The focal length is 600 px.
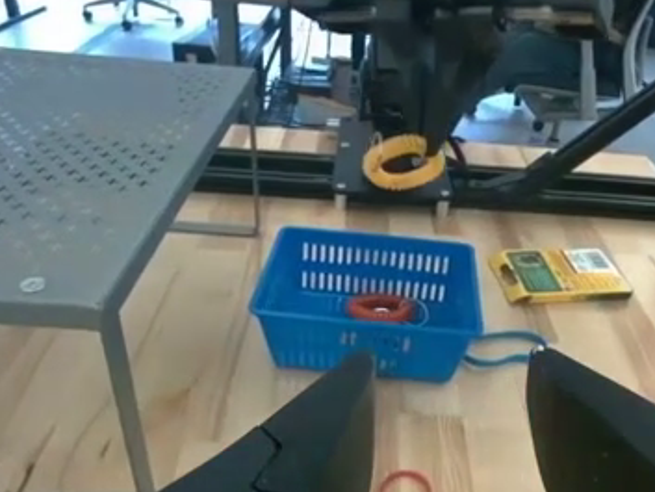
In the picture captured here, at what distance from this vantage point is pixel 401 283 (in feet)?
1.60

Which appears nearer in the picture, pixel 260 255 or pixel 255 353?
pixel 255 353

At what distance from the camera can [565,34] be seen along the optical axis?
33.6cm

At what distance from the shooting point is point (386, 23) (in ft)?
1.11

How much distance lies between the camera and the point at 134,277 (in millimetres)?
272

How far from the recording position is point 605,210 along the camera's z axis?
0.64 meters

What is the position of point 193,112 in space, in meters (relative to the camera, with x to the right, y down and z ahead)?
(-0.087, -0.089, 0.420)

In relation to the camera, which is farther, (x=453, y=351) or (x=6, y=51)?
(x=6, y=51)

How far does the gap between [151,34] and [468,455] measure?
3.85 meters

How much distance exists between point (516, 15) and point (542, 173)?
0.34 m

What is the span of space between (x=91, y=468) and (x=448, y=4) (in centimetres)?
32.9

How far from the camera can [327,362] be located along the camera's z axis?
16.51 inches

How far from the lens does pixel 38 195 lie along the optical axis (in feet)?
1.03

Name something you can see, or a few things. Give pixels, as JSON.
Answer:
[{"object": "red band", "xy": [385, 305]}]

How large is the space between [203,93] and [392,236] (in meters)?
0.17

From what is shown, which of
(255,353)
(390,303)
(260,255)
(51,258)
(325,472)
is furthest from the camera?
(260,255)

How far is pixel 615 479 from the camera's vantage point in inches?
2.68

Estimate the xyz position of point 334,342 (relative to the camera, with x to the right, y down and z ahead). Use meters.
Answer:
(0.006, 0.064, 0.401)
